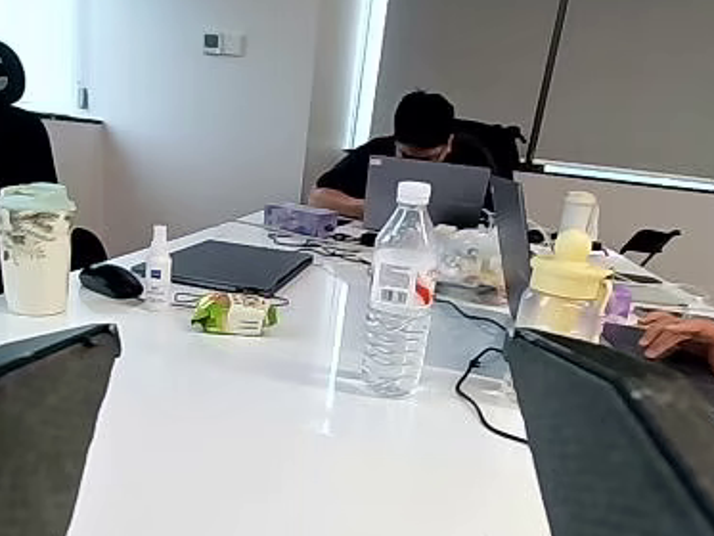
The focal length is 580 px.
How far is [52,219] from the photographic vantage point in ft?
2.217

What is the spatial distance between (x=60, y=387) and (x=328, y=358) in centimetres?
62.7

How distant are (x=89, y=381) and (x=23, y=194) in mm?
708

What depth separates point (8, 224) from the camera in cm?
65.9

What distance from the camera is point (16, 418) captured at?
6.6 cm

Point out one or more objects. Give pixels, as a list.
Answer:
- water bottle (399, 293)

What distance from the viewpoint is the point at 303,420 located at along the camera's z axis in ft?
1.785

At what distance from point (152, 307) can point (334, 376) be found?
0.997ft

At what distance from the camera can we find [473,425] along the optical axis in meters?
0.571

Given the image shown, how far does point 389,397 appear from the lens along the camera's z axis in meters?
0.602

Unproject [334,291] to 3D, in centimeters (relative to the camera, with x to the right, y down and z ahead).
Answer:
(-4.1, 4.3, 101.6)

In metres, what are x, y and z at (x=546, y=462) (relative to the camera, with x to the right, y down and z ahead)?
(0.028, 0.029, 0.085)

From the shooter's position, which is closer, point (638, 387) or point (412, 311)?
point (638, 387)

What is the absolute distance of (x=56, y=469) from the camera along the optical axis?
7.5 cm

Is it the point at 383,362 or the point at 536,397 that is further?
the point at 383,362

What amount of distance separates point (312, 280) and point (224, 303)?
35.5 centimetres

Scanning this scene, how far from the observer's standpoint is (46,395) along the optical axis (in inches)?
2.89
